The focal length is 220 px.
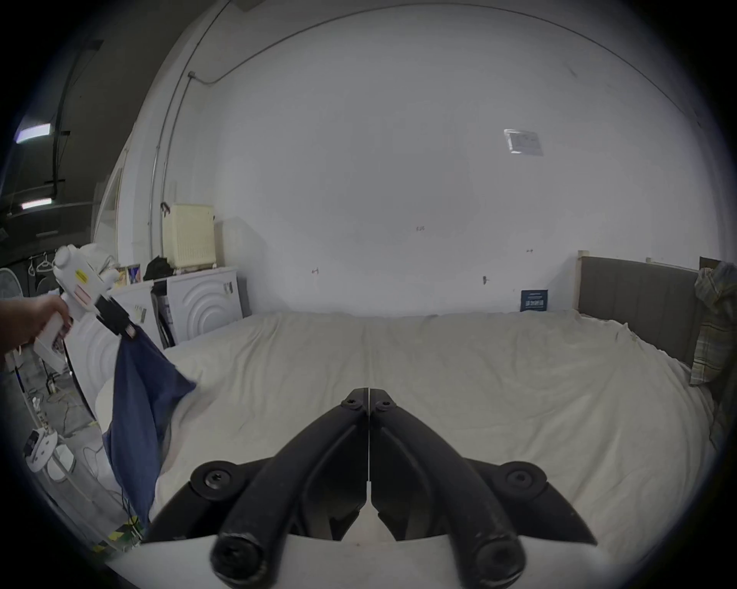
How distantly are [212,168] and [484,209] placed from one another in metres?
2.19

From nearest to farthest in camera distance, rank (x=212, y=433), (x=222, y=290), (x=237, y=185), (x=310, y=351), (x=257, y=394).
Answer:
(x=212, y=433) → (x=257, y=394) → (x=310, y=351) → (x=222, y=290) → (x=237, y=185)

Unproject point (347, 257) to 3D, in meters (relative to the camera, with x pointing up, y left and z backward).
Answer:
(0.216, 0.121, -1.227)

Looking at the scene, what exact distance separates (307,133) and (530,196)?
140.1 centimetres

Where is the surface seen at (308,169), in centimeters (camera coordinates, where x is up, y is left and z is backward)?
(78.6, 37.8, -119.1)

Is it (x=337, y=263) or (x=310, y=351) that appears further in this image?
(x=337, y=263)

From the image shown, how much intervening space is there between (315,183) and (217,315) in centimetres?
102.2

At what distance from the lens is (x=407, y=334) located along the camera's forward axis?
83.7 cm

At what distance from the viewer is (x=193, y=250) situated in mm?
1174

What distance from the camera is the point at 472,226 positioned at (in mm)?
1012

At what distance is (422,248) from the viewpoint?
110.4cm

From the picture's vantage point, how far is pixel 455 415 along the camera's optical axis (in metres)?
0.38

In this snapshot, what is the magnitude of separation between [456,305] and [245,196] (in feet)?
5.34

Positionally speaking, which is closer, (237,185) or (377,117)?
(377,117)

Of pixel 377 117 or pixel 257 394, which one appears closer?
pixel 257 394

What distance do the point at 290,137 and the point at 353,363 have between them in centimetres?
147.8

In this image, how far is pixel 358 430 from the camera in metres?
0.08

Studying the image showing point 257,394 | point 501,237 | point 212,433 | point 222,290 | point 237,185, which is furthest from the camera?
point 237,185

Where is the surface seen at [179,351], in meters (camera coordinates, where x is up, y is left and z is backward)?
(-0.248, 0.833, -0.704)

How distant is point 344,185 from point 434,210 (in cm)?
53.0

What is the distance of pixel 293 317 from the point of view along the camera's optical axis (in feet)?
3.88

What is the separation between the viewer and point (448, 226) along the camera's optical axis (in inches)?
41.15

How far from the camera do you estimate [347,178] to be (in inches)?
44.82
